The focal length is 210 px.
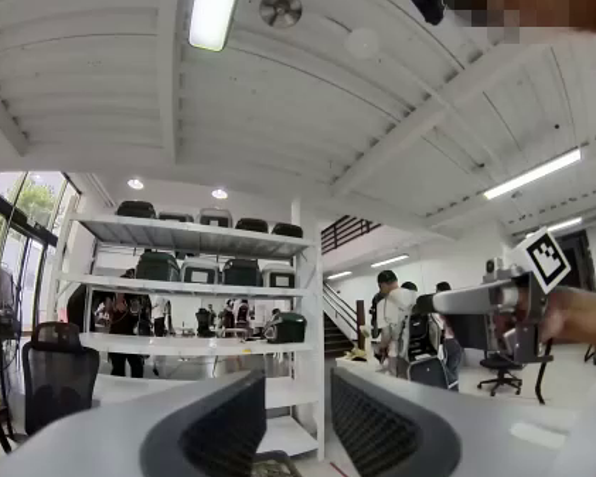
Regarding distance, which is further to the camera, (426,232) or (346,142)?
(426,232)

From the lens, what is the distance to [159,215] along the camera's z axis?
1.574m

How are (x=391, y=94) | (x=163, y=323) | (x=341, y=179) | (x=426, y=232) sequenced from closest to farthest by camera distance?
(x=391, y=94) → (x=341, y=179) → (x=426, y=232) → (x=163, y=323)

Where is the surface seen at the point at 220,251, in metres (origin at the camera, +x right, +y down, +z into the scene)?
(-0.734, 0.110, 1.936)

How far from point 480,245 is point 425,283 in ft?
4.835

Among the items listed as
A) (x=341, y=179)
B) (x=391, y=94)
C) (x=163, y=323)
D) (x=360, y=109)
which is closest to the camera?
(x=391, y=94)

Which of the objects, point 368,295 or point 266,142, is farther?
point 368,295

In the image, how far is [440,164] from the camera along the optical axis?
2.274m

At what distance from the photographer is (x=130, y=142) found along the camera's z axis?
1.840 metres

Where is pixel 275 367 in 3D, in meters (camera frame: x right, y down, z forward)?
(-0.451, 2.507, 3.667)

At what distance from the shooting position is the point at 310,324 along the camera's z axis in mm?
1691

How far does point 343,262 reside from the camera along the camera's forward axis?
214.30 inches

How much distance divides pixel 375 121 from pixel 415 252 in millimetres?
3949

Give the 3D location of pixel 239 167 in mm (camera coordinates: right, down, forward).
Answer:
(-647, -806, 2331)

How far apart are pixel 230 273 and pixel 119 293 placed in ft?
5.575

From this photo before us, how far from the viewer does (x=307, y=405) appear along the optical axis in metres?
1.630

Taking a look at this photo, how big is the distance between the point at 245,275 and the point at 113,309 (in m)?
1.855

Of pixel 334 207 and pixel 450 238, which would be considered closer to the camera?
pixel 334 207

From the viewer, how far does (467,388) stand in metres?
2.096

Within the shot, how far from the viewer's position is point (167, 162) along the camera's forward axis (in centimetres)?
199.8

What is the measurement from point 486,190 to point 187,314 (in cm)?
757.9

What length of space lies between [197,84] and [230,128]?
0.521 meters

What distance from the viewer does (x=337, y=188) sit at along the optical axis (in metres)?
2.676
